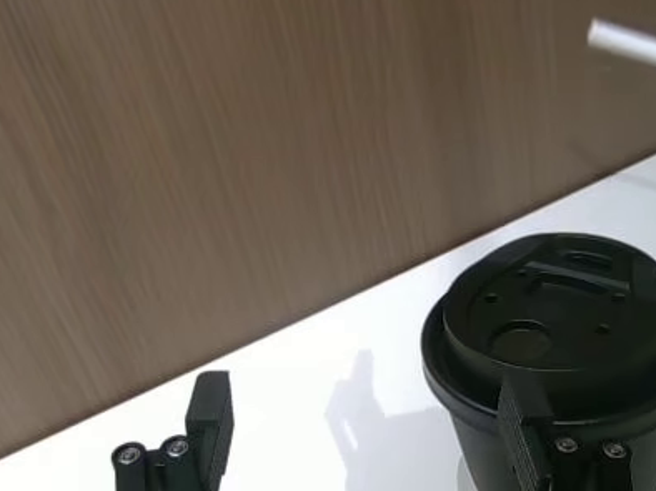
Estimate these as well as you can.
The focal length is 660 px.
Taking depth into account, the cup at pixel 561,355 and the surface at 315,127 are twenty-three centimetres apart.
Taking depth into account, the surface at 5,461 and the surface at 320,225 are twenty-two centimetres apart.
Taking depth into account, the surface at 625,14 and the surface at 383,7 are nineteen centimetres apart.
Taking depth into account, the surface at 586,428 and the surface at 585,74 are thirty-three centimetres apart.
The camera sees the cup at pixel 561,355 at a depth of eighteen centimetres.
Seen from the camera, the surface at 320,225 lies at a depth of forty centimetres.
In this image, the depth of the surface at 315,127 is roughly thirty-eight centimetres.
